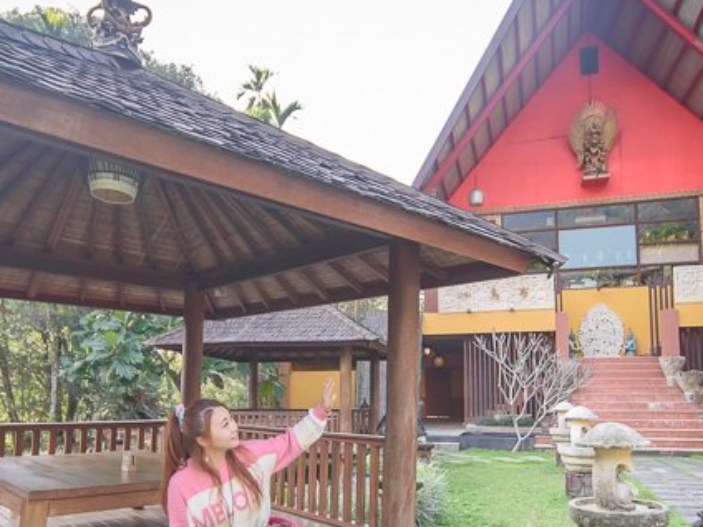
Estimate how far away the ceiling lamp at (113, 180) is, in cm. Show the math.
Opposite edges: (86, 182), (140, 182)
Actual span ≈ 31.1 cm
Span in pixels = 140 - 86 = 54 px
Focal length ≈ 580 px
Depth = focal length · actual span / span in pixels = 580 · 31.1 / 54 = 334.0 cm
